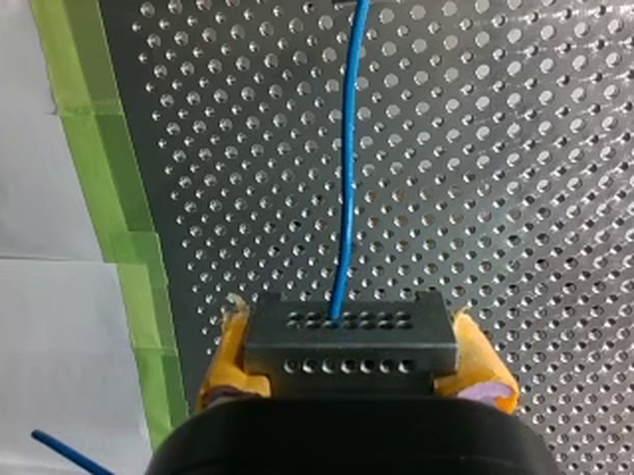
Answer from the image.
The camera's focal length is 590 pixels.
- What's the camera-distance offset of the spot at pixel (80,438) beyond the spot at pixel (405,42)? Tell me briefly.
- Around 19.9 cm, I think.
- Tell me how far into the scene the spot at pixel (389,153) sits, measured from the camera. Tell me briefly.
- It's about 42.1 cm away.
- I want to know how far the spot at pixel (533,34) is from the spot at pixel (70,392). Tell me briefly.
- Estimated: 50.0 cm.
- Which one's nearer, the spot at pixel (450,242) or the spot at pixel (533,34)? Tell me briefly.
- Closer: the spot at pixel (533,34)
- Please identify which of the spot at pixel (70,392) and the spot at pixel (232,254) is nearest the camera. Tell me briefly.
- That would be the spot at pixel (232,254).
- what is distance between the spot at pixel (232,254) and the spot at pixel (80,438)
Tell me briefly.
- Straight line: 27.4 cm.
